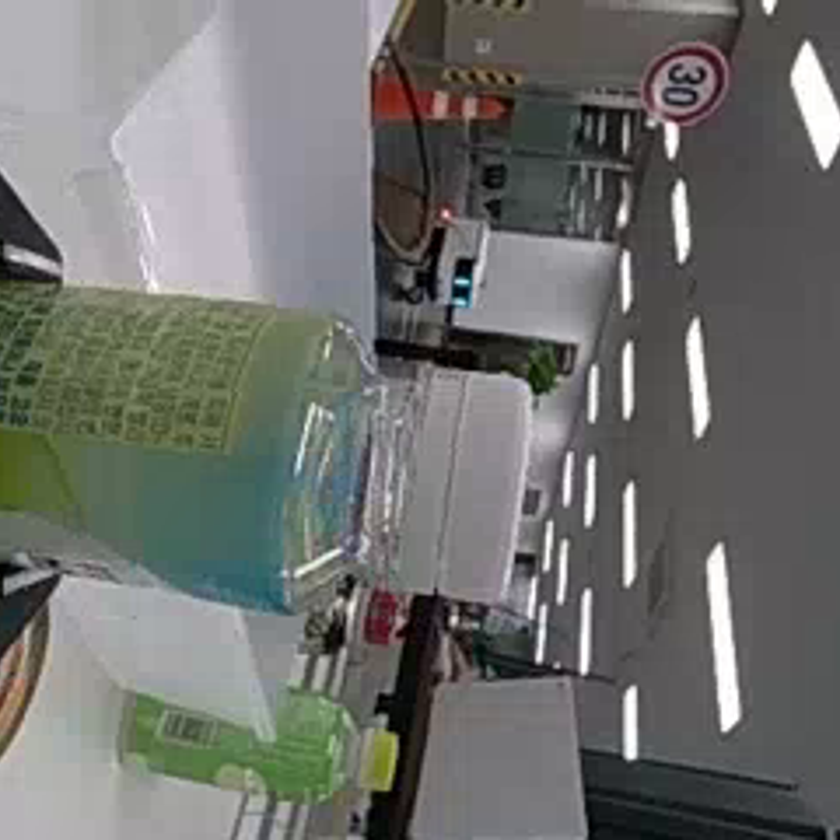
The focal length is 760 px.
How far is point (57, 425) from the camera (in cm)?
11.6
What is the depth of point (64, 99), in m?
0.17
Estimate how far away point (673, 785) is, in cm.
174.0
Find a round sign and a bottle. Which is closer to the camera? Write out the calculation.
Round sign: at (687, 82), depth ~ 424.2 cm
Bottle: at (103, 432), depth ~ 11.4 cm
Comparison: 11.4 < 424.2
Answer: bottle
